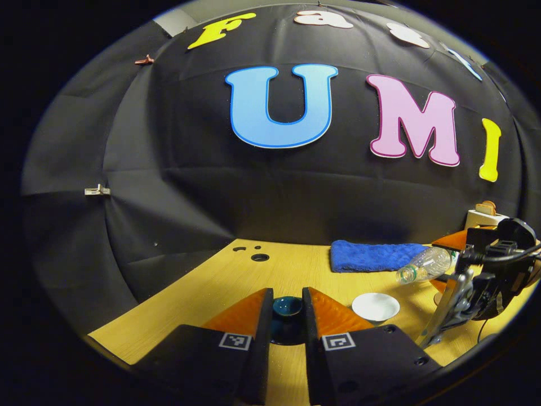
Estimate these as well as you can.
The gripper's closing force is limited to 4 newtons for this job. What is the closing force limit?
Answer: The closing force limit is 4 newtons.
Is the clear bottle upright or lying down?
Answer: The clear bottle is lying down on its side.
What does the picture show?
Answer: A gripper with orange-sided fingers reaches over a wooden table holding a few household items, with a black cloth and colorful letters behind it.
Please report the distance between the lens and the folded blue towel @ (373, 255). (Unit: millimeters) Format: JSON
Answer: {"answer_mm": 431}
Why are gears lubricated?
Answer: Gears are lubricated to reduce friction and wear between their teeth.
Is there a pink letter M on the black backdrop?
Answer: Yes, there is.
